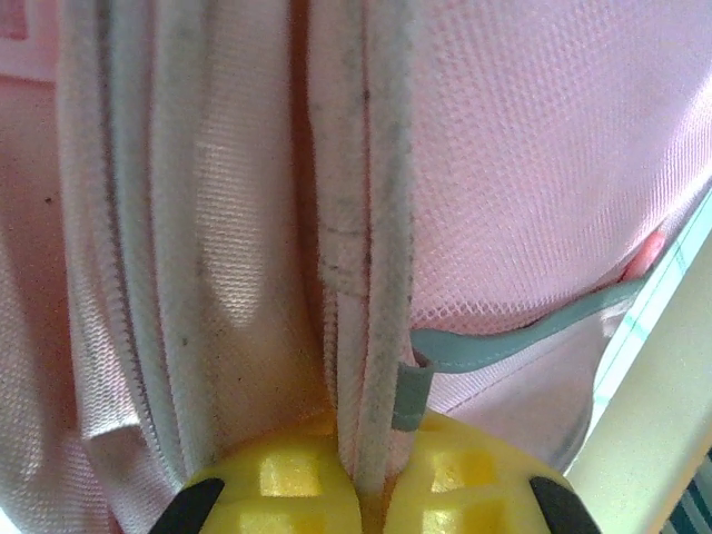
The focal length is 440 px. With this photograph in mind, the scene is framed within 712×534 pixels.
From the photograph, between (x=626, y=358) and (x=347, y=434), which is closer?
(x=347, y=434)

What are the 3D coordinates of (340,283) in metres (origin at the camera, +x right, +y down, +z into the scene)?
(-0.002, 0.002, 0.068)

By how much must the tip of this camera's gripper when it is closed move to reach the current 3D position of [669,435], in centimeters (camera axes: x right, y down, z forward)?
(42.5, 19.1, 49.6)

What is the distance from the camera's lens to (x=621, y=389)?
2.081 ft

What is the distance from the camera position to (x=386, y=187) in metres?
0.061

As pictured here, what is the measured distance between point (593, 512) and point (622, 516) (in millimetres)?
35

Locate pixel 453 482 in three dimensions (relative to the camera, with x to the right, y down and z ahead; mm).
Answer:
(16, 34, 71)

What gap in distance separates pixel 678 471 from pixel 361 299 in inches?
28.07

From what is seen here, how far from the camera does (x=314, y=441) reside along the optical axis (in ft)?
0.245

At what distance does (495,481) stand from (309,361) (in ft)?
0.125

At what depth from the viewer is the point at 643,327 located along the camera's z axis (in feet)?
1.835

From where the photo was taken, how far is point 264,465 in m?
0.068

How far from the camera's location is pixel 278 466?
0.228 ft

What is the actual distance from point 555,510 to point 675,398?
693 mm

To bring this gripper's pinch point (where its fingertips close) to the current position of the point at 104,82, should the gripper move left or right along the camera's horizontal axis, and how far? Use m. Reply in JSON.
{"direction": "left", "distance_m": 0.034}

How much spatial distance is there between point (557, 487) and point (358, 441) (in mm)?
31

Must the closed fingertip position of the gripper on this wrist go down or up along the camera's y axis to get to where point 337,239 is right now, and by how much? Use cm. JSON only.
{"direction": "up", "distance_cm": 3.9}

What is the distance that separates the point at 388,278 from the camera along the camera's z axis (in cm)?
6.4

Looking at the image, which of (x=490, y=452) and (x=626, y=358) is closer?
(x=490, y=452)

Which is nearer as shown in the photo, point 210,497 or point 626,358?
point 210,497

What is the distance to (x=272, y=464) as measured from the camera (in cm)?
6.9

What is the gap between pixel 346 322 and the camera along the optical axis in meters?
0.069

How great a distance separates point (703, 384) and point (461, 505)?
0.702 meters

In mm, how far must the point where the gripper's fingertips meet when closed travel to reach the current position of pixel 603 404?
616

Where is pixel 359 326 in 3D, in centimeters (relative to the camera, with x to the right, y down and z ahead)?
(0.1, 0.9, 6.9)
